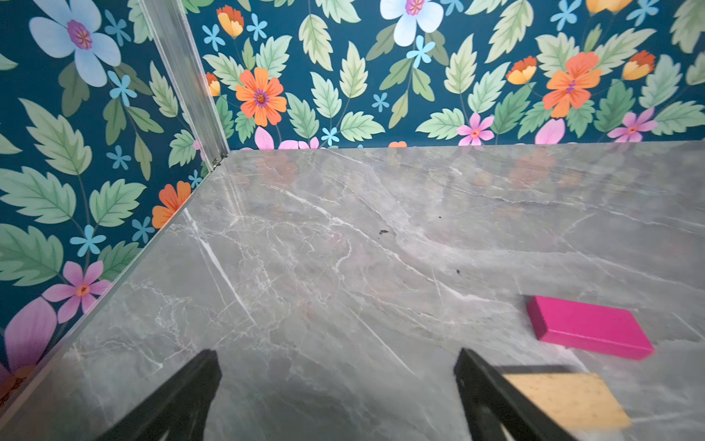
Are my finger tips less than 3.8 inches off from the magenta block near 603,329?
no
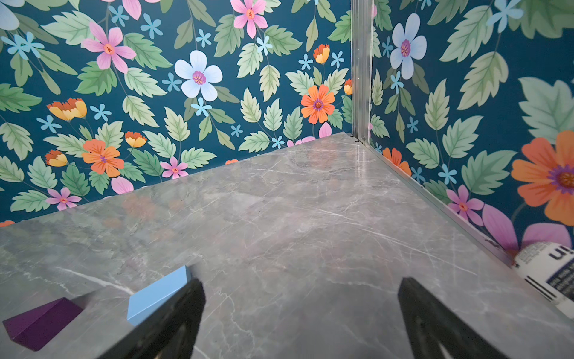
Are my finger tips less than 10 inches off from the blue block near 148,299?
yes
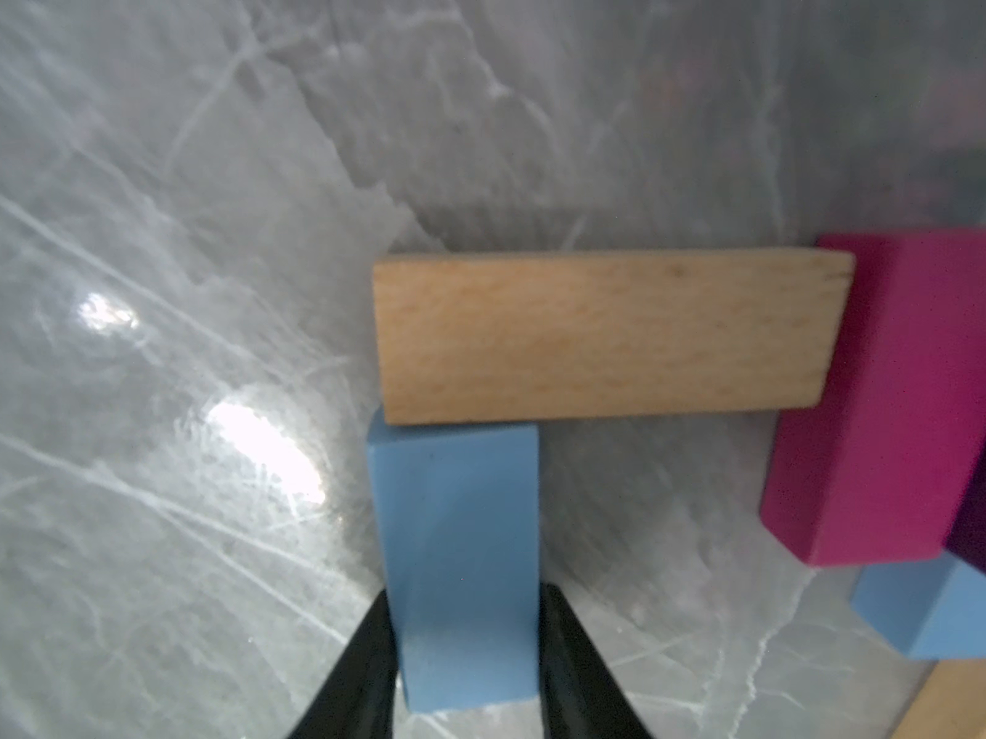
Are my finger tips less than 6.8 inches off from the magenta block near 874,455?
yes
